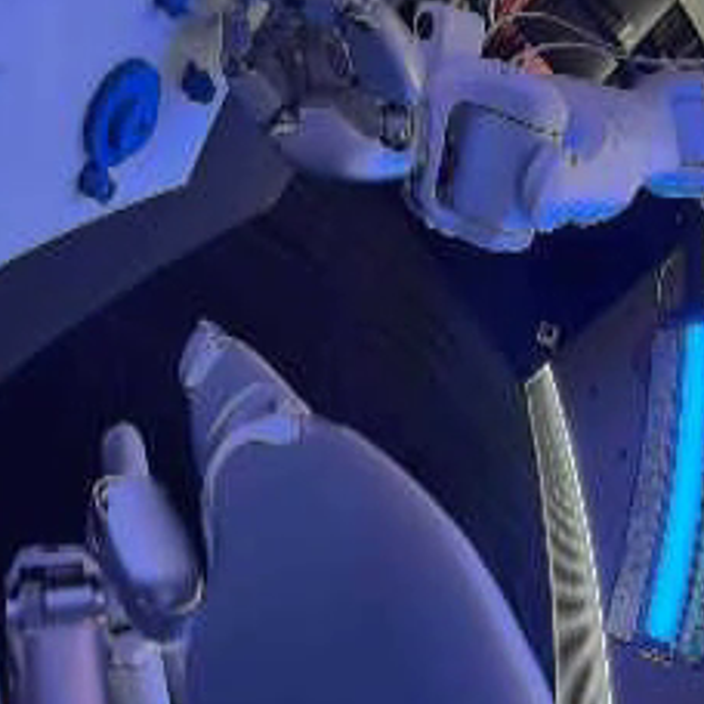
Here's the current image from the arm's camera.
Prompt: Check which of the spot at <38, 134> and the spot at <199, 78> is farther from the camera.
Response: The spot at <199, 78>

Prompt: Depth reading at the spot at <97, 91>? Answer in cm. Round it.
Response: ~21 cm

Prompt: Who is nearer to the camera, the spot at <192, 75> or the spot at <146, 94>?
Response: The spot at <146, 94>

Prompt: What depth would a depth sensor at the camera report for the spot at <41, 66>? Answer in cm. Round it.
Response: ~16 cm

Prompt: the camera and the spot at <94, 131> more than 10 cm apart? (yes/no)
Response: Yes

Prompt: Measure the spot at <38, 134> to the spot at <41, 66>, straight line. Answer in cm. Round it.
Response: ~4 cm

